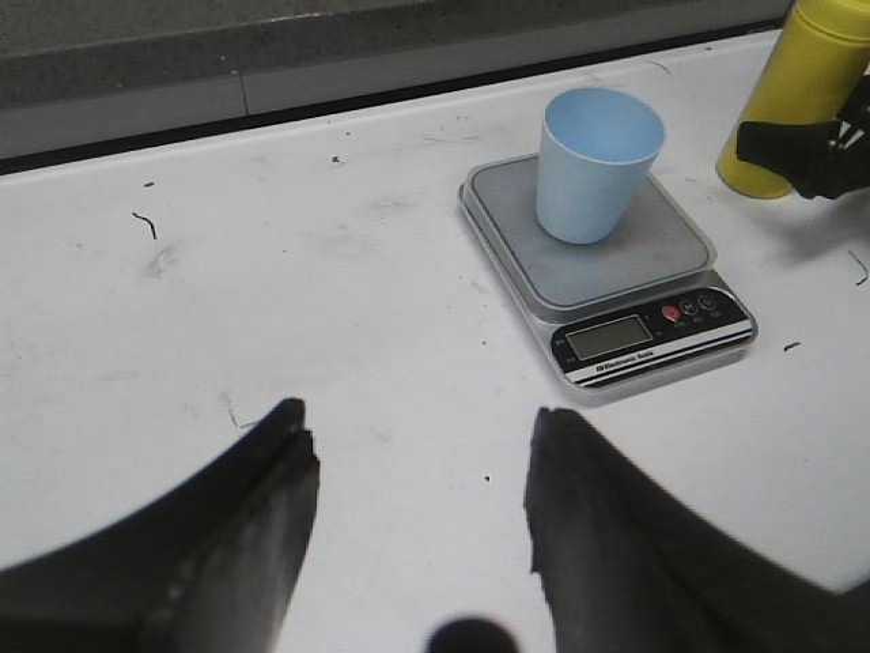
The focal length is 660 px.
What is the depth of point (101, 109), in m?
0.520
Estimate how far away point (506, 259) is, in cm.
45.8
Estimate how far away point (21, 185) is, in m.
0.515
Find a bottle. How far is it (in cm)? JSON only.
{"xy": [820, 57], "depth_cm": 46.4}
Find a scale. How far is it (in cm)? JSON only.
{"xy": [630, 313], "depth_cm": 44.5}
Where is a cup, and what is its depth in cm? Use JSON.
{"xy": [602, 136], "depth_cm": 44.5}
